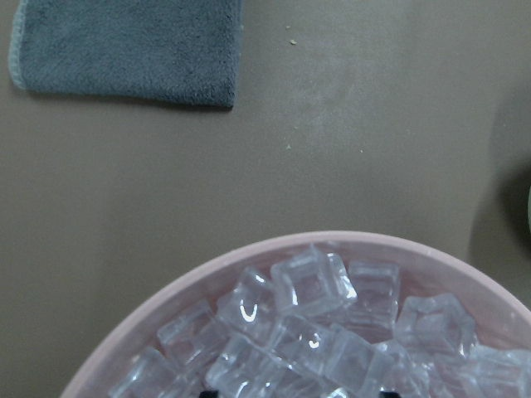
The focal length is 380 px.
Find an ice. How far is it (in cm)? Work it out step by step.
Position in the image: (247, 310)
Edges: (236, 329), (270, 282)
Apparent size = √((270 - 236)² + (329 - 282)²) = 58 px
True size ≈ 2.5 cm
Distance from the camera = focal length · true size / apparent size = 380 · 2.5 / 58 = 16.4 cm
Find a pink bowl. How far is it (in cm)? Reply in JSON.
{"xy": [432, 273], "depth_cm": 19.0}
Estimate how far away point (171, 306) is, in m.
0.169
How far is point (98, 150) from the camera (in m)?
0.218
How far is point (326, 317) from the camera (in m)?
0.171
